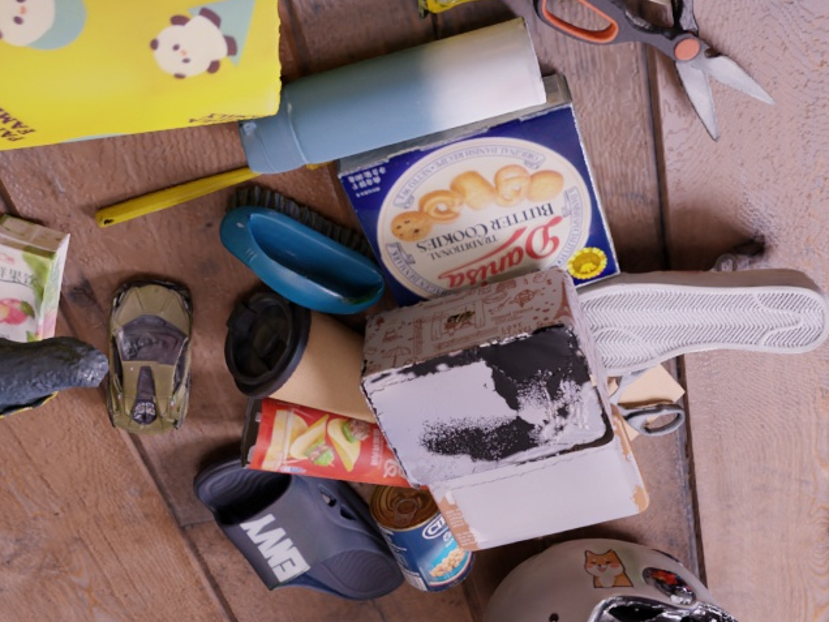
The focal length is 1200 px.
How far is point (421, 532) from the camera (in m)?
1.102
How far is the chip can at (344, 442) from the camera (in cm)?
106.0
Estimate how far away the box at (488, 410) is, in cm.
97.8
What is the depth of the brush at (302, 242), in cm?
92.3
